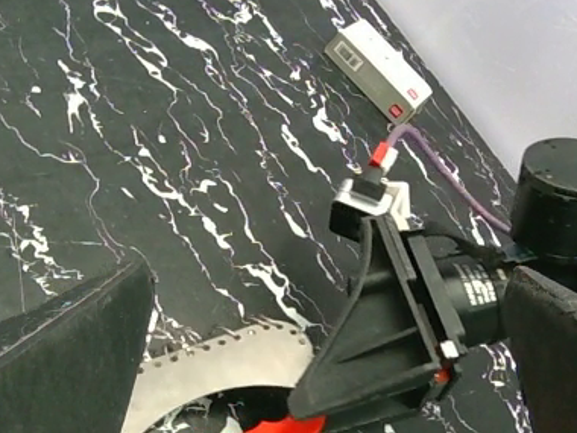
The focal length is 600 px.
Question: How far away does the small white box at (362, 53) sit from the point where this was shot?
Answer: 24.0 in

